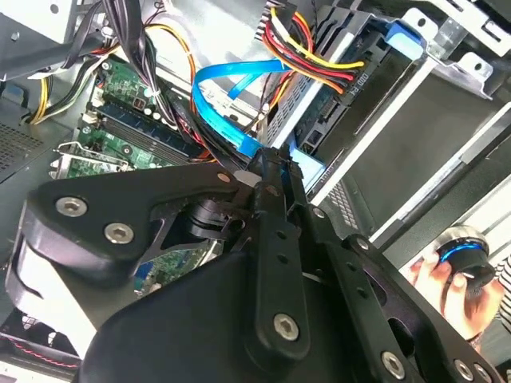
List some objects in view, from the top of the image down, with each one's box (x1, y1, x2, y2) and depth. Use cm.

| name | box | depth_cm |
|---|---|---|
| black cable bundle | [102, 0, 192, 142] | 17.3 |
| black cable bundle | [61, 2, 101, 69] | 20.6 |
| black cable bundle | [45, 58, 99, 115] | 29.7 |
| green motherboard | [67, 60, 213, 295] | 31.8 |
| black cable bundle | [169, 95, 249, 172] | 25.6 |
| black RAM module | [96, 101, 204, 165] | 28.3 |

